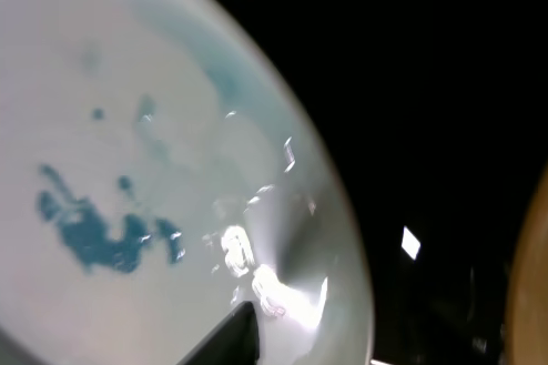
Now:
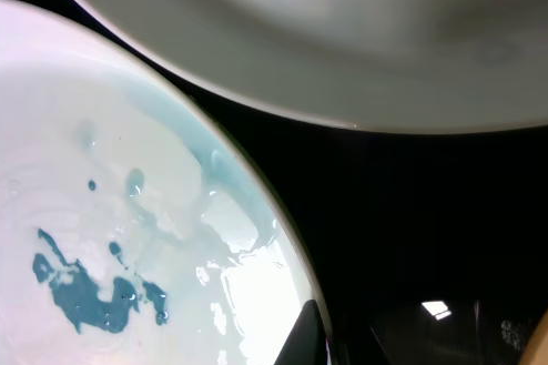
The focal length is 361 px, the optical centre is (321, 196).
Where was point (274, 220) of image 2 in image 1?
[268, 77]
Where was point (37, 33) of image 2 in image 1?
out of view
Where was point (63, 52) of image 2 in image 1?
out of view
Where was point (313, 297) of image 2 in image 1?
moved
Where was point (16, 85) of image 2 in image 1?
out of view
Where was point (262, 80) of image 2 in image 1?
out of view
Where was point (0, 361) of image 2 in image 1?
out of view
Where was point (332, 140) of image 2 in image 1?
out of view
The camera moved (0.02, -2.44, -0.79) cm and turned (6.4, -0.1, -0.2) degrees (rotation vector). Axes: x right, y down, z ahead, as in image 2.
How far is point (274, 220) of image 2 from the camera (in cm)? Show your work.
Match in image 1: (268, 77)
Lens distortion: small
With the camera's turn undone = (268, 77) rotated by (-6.4, 0.1, 0.2) degrees = (271, 120)
Disparity in y = 120 - 220 = -100 px
Pixels from centre = 120 - 196 = -76 px
Depth = (focal length × move down - pixels from centre × move ahead) / disparity = (361 × (-2.44) - (-76) × (-0.79)) / (-100) = (-880.84 - 60.04) / (-100) = -940.88 / (-100) = 9.4 cm
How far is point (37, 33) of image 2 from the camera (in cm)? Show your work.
Match in image 1: out of view, so can't triangulate
Depth by eye ≈ 10.4 cm
